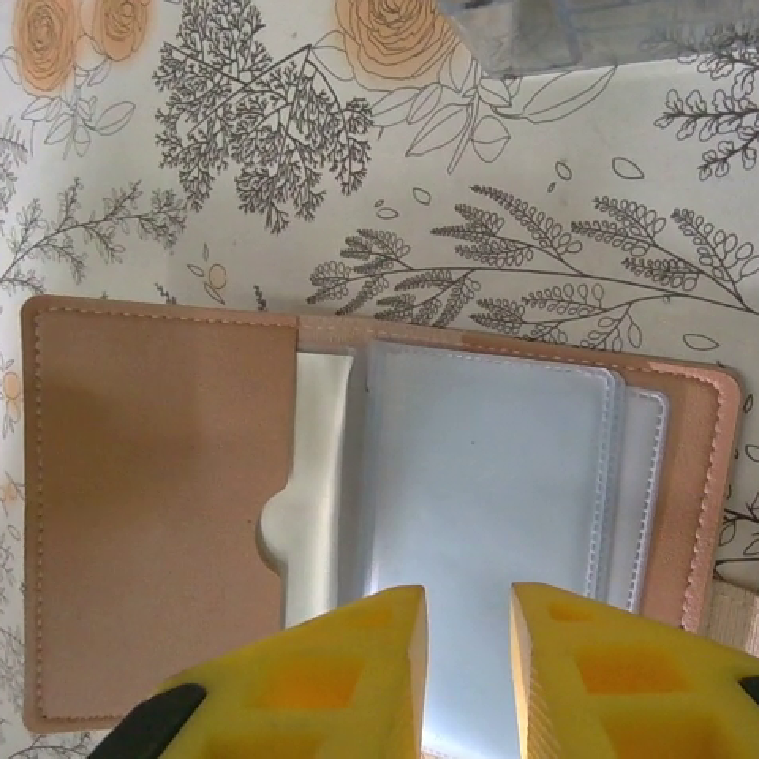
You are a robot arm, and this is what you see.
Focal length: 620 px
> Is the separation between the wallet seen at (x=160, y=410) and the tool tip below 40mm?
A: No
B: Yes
A
